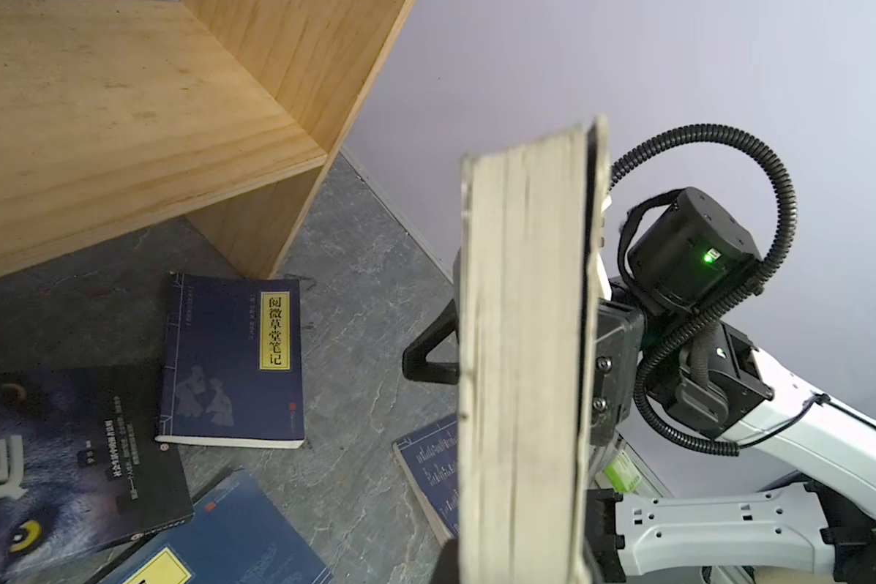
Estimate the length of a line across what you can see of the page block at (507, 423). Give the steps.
Physical size ≈ 1.7 cm
Edge pixels: (459, 422), (589, 425)
Size in pixels = √((589 − 459)² + (425 − 422)²) = 130 px
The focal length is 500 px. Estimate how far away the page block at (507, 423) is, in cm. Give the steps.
Depth = focal length × physical size ÷ size in pixels = 500 × 1.7 ÷ 130 = 6.5 cm
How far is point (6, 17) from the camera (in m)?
0.347
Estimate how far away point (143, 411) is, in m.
0.441
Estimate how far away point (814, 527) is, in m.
0.453
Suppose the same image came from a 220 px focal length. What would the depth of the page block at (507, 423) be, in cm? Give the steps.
Depth = focal length × physical size ÷ size in pixels = 220 × 1.7 ÷ 130 = 2.9 cm
